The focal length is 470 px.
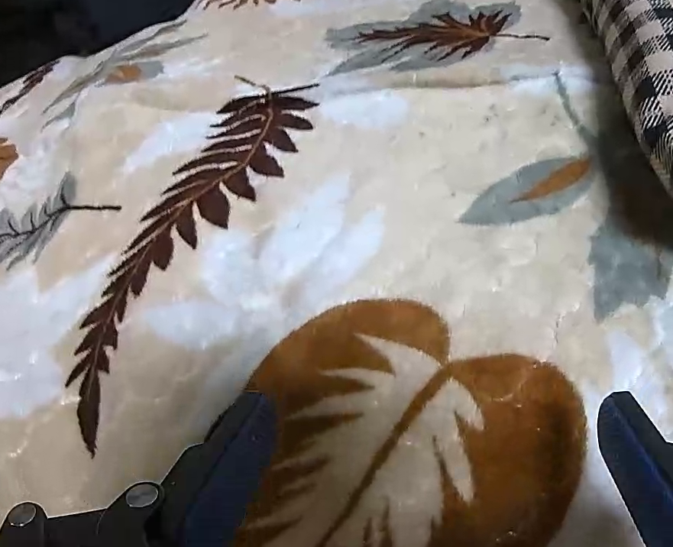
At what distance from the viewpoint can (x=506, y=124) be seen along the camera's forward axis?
215 mm

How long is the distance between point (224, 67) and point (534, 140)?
21.5 cm

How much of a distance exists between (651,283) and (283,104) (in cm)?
21.3

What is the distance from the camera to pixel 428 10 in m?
0.317

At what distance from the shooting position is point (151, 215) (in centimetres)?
21.3

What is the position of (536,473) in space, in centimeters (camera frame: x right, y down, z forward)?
(5.5, 5.9, 11.7)

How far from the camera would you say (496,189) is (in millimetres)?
190

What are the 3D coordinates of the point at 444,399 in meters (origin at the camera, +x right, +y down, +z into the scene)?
(0.032, 0.039, 0.137)

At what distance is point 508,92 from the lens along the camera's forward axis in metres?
0.228

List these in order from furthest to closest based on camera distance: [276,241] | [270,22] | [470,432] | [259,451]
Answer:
[270,22] > [276,241] > [470,432] > [259,451]

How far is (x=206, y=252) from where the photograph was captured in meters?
0.193

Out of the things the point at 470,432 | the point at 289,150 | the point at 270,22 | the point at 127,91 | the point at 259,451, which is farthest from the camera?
the point at 270,22

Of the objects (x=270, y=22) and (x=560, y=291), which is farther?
(x=270, y=22)

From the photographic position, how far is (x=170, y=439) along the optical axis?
5.76 inches

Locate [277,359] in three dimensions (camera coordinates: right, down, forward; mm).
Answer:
(-21, 29, 157)

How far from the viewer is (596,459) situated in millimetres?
114

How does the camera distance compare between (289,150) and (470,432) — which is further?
(289,150)

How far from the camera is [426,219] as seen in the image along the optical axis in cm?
18.6

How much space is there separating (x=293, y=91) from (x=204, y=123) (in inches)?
2.19

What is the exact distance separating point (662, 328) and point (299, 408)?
0.129 metres

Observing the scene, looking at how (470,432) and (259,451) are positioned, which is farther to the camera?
(470,432)

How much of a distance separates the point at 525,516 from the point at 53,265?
23.1cm

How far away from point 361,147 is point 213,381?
13.0 cm
